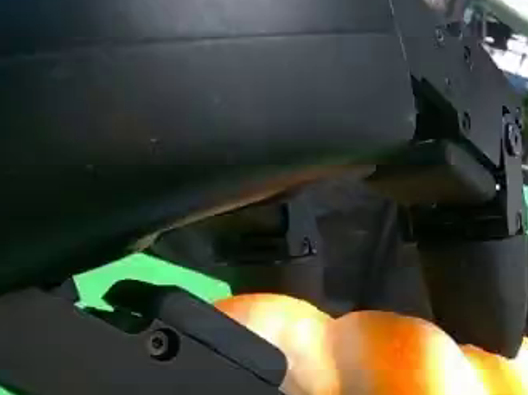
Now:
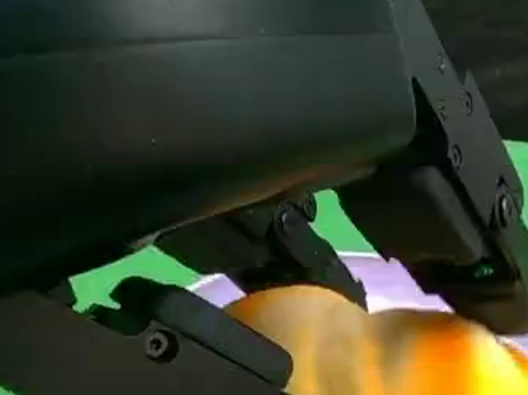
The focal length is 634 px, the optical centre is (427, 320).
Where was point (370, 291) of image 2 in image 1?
out of view
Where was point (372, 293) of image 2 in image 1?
out of view
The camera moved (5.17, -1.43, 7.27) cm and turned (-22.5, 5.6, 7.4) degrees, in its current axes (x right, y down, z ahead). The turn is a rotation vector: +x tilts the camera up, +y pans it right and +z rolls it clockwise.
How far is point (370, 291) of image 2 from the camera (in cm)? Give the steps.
In image 1: out of view, so can't triangulate
Estimated depth ≈ 27.9 cm
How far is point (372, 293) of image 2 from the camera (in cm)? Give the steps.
In image 1: out of view, so can't triangulate
Estimated depth ≈ 28.0 cm
